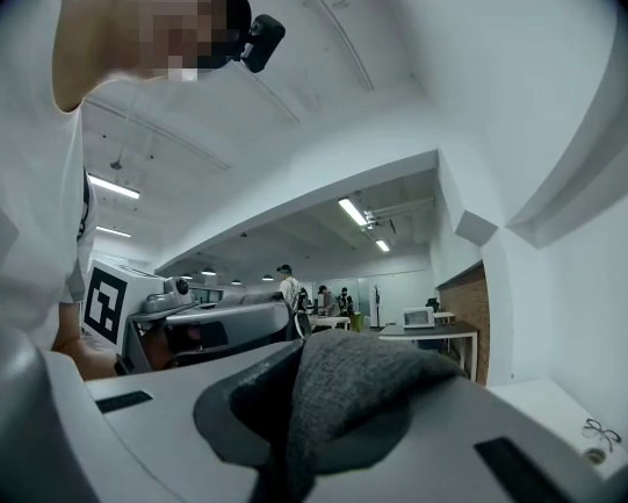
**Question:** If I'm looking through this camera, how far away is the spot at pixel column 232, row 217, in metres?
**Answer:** It's about 2.296 metres away.

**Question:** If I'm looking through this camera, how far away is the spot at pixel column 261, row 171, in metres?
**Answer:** It's about 2.121 metres away.

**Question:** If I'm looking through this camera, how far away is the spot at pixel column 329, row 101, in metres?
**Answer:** It's about 1.674 metres away.

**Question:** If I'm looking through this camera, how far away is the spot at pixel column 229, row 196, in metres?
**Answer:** It's about 2.467 metres away.

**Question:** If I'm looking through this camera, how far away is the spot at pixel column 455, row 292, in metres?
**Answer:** It's about 2.732 metres away.

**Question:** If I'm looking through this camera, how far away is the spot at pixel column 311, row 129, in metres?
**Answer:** It's about 1.750 metres away.

